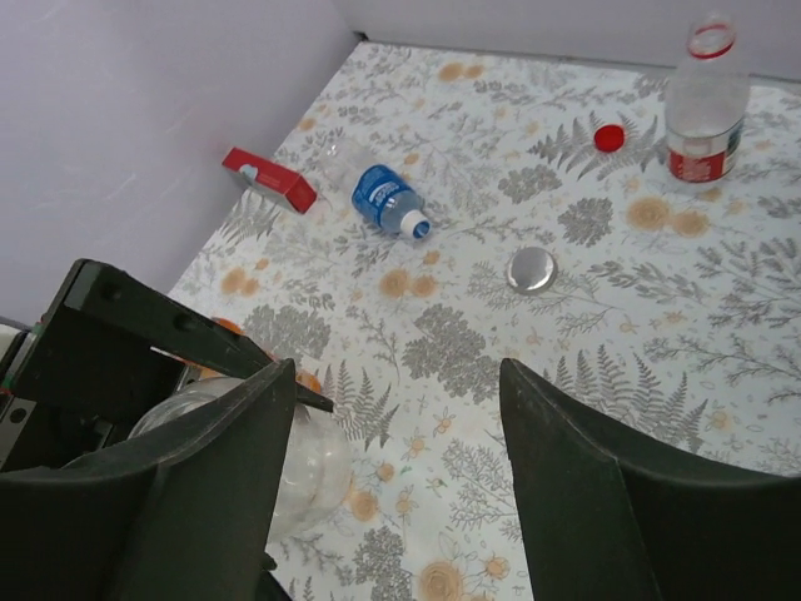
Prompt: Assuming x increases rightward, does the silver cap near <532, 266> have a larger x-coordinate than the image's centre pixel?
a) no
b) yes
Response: b

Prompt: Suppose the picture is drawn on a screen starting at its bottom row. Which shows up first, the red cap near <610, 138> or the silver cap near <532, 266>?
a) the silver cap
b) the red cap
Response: a

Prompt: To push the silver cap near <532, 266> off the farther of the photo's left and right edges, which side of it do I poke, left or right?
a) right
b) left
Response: a

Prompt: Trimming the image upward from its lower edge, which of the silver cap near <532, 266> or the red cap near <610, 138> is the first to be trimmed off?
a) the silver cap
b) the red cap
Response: a

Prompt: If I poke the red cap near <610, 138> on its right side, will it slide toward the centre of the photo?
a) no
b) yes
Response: b

